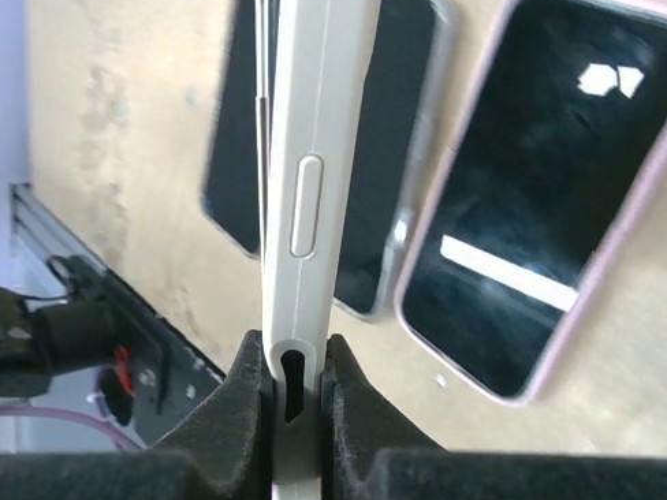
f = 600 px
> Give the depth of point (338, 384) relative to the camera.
It's about 4.1 inches away.
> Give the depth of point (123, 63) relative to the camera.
It's about 18.4 inches away.
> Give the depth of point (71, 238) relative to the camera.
It's about 23.7 inches away.
